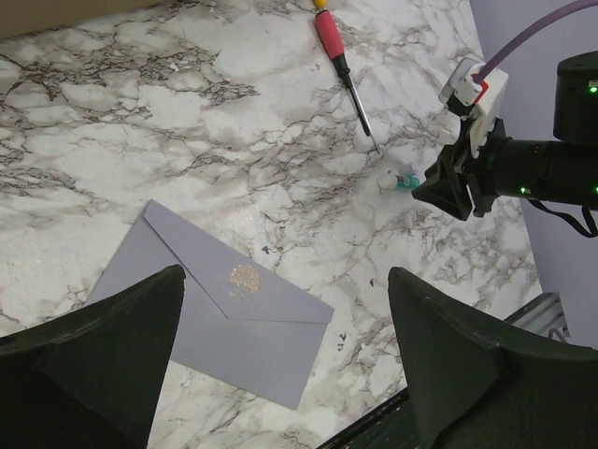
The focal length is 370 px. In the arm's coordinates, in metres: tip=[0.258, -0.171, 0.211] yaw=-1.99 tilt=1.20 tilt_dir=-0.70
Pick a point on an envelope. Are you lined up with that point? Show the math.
Envelope: pixel (252, 329)
Going straight down, the gripper lands at: (159, 297)
Offset right in the image ≈ 0.088 m
Offset up in the image ≈ -0.029 m
Image right, in the arm's axes = (cos(yaw), sin(yaw)) = (cos(-1.99), sin(-1.99)) = (-0.407, -0.913)
Image up, in the arm's axes = (-sin(yaw), cos(yaw)) = (0.913, -0.407)
Move = offset right * image right + offset up * image up = 0.088 * (-0.407, -0.913) + (-0.029) * (0.913, -0.407) = (-0.062, -0.069) m
Goal = tip + move = (0.258, -0.171) + (-0.062, -0.069) = (0.196, -0.240) m
Length of the move = sqrt((-0.062)^2 + (-0.069)^2) = 0.093 m
Lined up (within 0.02 m)? 0.093 >= 0.02, so no
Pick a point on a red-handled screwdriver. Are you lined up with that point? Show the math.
Red-handled screwdriver: pixel (327, 28)
Going straight down, the gripper lands at: (159, 297)
Offset right in the image ≈ 0.165 m
Offset up in the image ≈ 0.331 m
Image right, in the arm's axes = (cos(yaw), sin(yaw)) = (cos(-1.99), sin(-1.99)) = (-0.407, -0.913)
Image up, in the arm's axes = (-sin(yaw), cos(yaw)) = (0.913, -0.407)
Move = offset right * image right + offset up * image up = 0.165 * (-0.407, -0.913) + 0.331 * (0.913, -0.407) = (0.235, -0.285) m
Goal = tip + move = (0.258, -0.171) + (0.235, -0.285) = (0.493, -0.456) m
Length of the move = sqrt(0.235^2 + (-0.285)^2) = 0.369 m
Lined up (within 0.02 m)? 0.369 >= 0.02, so no
